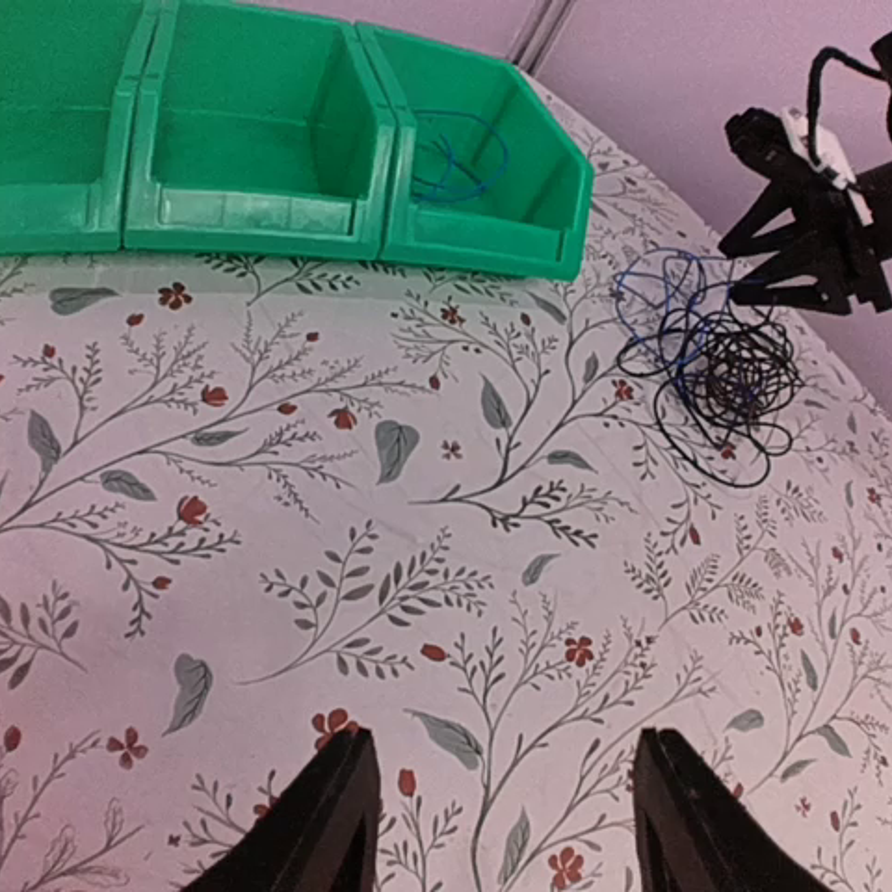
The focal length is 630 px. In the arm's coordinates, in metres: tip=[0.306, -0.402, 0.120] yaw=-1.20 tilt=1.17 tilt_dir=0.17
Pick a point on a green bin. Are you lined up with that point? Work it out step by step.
Green bin: at (264, 125)
Where the gripper would land if lowered vertically: (347, 806)
Gap right in the picture ~ -0.123 m
Gap up in the picture ~ 0.363 m
Picture right, in the arm's axes = (cos(yaw), sin(yaw)) = (cos(-1.20), sin(-1.20)) = (0.362, -0.932)
Picture up, in the arm's axes = (-sin(yaw), cos(yaw)) = (0.932, 0.362)
Move = gap right * picture right + gap up * picture up = -0.123 * (0.362, -0.932) + 0.363 * (0.932, 0.362) = (0.294, 0.246) m
Goal = tip + move = (0.306, -0.402) + (0.294, 0.246) = (0.600, -0.156) m
Distance to move = sqrt(0.294**2 + 0.246**2) = 0.383 m
Lined up (within 0.02 m)? 0.383 >= 0.02, so no
